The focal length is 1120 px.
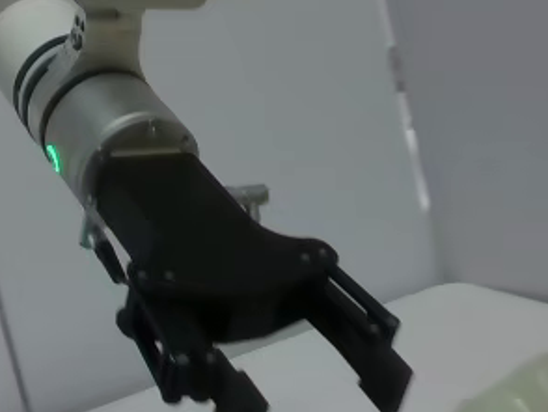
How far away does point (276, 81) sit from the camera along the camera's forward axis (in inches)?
39.70

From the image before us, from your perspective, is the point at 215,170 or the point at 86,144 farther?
the point at 215,170

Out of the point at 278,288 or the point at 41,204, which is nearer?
the point at 278,288

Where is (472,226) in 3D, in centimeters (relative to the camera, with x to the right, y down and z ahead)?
(17.7, 1.8, 102.3)

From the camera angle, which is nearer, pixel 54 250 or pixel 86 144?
pixel 86 144

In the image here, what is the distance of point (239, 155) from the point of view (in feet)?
3.295

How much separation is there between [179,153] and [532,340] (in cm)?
47.4

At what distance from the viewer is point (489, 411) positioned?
0.645 m

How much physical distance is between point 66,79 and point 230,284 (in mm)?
152

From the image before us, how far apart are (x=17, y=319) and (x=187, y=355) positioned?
1.874 ft

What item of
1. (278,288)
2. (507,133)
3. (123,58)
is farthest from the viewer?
(507,133)

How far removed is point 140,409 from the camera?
938 millimetres

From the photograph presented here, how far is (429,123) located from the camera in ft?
3.383

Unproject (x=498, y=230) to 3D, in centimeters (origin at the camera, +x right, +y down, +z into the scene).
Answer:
(19.4, 2.1, 99.0)

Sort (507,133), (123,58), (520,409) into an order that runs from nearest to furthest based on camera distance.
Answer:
1. (123,58)
2. (520,409)
3. (507,133)

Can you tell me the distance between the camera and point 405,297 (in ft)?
3.526

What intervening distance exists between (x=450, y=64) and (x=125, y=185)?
1.848ft

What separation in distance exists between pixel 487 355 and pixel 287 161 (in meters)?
0.260

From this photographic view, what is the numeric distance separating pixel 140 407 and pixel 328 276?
0.533 metres

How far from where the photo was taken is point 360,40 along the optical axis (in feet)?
3.391

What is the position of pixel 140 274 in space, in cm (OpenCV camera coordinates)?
(-5.0, 2.6, 42.4)

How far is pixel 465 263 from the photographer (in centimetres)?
105.3

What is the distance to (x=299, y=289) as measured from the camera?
1.440 feet
